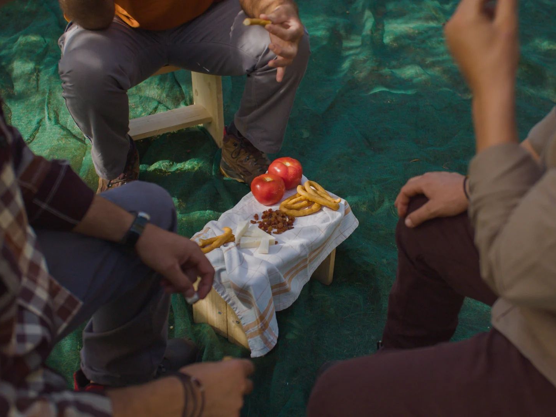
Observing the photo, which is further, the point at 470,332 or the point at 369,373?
the point at 470,332

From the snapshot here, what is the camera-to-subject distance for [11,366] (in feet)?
3.01

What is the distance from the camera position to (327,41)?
163 inches

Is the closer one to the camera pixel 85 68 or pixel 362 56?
pixel 85 68

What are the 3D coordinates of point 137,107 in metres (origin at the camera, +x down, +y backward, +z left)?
(-0.67, -3.56, 0.94)

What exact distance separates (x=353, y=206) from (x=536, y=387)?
1836 mm

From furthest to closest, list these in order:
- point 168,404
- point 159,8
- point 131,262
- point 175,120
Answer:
point 175,120, point 159,8, point 131,262, point 168,404

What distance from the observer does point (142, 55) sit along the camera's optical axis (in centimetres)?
267

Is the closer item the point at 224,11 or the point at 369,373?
the point at 369,373

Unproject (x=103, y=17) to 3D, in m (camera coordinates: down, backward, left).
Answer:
(-0.90, -2.51, 0.82)

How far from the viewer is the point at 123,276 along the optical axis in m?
1.43

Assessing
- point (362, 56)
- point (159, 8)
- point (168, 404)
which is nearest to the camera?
point (168, 404)

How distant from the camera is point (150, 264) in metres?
1.44

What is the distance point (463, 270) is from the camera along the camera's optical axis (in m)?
1.48

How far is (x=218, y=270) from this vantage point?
2018 millimetres

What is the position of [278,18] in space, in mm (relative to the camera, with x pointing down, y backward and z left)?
(-890, -2477, -3)

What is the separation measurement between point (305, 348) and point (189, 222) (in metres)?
0.94

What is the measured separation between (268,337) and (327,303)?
0.41 m

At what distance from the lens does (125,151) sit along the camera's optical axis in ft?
8.96

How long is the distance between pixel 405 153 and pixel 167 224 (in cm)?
209

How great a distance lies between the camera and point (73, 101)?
2.48 m

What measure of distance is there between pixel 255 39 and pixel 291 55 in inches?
11.6

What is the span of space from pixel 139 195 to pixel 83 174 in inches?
62.9
